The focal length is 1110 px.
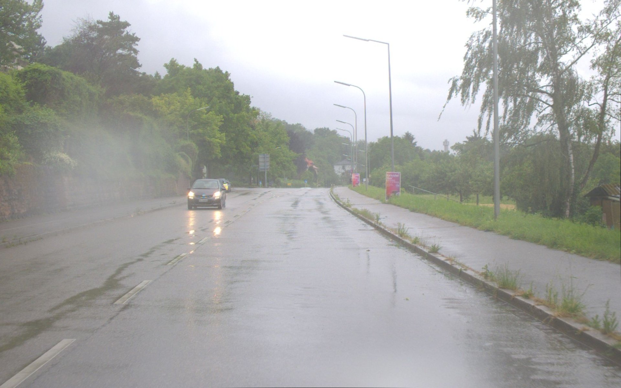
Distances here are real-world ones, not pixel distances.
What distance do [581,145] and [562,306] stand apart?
37.8 metres

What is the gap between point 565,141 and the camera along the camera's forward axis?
4799cm

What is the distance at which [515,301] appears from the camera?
1329 cm

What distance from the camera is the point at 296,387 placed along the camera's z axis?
799 cm

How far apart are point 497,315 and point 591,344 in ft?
7.52

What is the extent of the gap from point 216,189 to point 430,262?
3634 centimetres

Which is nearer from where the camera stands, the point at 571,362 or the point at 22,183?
the point at 571,362

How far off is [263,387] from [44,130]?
4084cm

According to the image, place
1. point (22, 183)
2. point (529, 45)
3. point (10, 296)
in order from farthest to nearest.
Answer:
1. point (529, 45)
2. point (22, 183)
3. point (10, 296)

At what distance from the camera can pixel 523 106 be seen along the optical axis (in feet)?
165

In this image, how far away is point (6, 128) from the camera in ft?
128

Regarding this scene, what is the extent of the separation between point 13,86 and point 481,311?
1447 inches

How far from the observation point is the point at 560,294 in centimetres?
1187

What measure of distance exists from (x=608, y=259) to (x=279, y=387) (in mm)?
10523

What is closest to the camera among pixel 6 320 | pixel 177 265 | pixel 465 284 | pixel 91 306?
pixel 6 320

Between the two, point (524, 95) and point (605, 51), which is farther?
point (605, 51)

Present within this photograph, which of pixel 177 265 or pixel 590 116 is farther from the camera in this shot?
pixel 590 116

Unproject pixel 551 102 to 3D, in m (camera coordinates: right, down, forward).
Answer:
(11.00, -3.92, 50.15)

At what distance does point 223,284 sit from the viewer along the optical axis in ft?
50.9

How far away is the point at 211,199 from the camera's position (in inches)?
2174

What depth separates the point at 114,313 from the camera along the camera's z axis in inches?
481

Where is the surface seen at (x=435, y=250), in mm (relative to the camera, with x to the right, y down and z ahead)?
(2445, 1157, 21280)

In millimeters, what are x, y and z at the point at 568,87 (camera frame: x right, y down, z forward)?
(11166, -4384, 47629)
